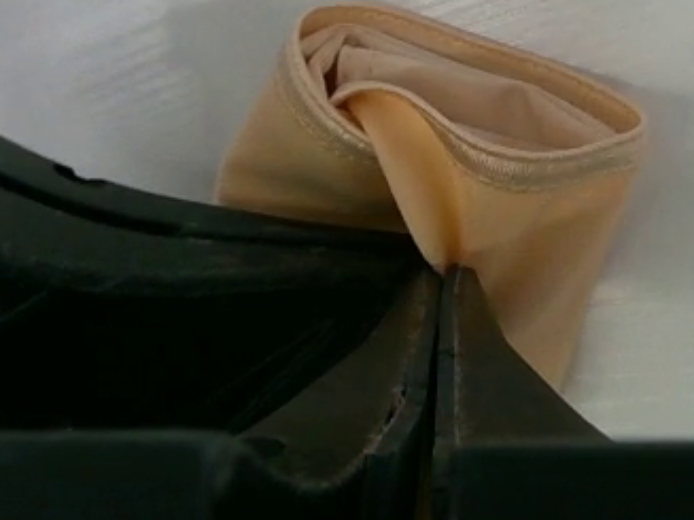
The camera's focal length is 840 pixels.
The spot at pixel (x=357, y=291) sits 15cm from the camera.
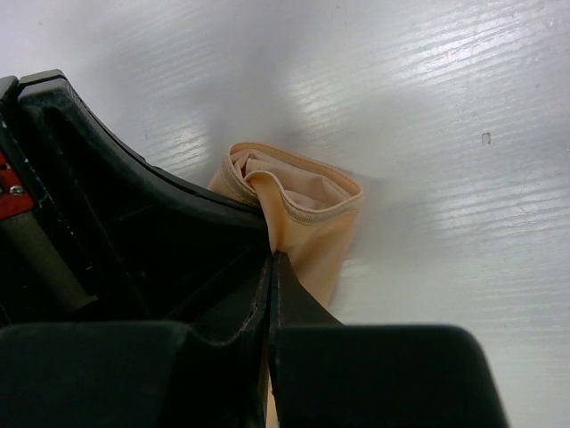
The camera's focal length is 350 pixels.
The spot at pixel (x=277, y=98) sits 16cm from the camera.
